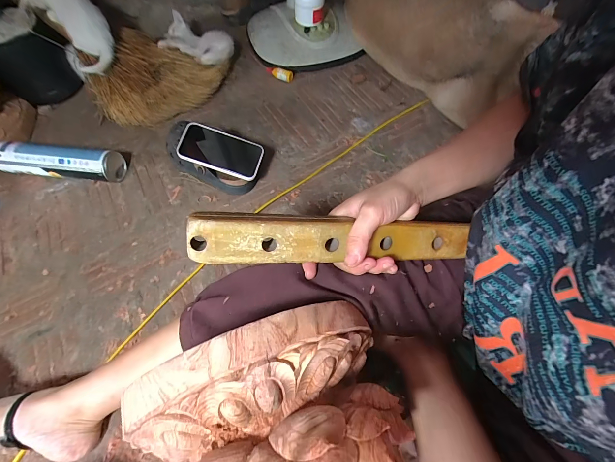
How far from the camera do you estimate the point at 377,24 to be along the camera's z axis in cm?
70.9

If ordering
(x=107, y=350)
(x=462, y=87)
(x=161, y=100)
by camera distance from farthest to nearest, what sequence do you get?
(x=161, y=100)
(x=462, y=87)
(x=107, y=350)

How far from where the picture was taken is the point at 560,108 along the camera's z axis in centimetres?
22.9

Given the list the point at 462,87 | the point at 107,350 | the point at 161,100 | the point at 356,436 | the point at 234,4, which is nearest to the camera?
the point at 356,436

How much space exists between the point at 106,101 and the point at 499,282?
827 millimetres

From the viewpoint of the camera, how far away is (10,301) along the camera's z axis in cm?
51.5

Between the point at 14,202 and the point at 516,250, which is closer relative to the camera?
the point at 516,250

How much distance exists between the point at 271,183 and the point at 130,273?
30.9 centimetres

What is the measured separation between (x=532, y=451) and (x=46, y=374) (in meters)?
0.643

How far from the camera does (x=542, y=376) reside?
8.92 inches

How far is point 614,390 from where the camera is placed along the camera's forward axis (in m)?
0.180

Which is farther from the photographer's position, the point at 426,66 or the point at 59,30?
the point at 59,30

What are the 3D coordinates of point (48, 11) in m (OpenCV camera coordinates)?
(-0.579, -0.490, 0.659)

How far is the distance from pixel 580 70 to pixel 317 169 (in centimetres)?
44.3

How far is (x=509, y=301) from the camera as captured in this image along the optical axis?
0.277 meters

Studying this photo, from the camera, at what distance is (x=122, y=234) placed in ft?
1.846

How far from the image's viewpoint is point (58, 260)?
547 mm

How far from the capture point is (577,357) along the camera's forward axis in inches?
8.12

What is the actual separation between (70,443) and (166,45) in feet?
2.615

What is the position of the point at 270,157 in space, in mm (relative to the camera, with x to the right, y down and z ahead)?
(-79, -158, 634)

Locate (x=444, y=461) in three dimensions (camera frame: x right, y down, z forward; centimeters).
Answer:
(13.1, 22.0, 28.1)

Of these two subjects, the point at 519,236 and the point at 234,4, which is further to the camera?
the point at 234,4

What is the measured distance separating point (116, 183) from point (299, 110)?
43.0 cm
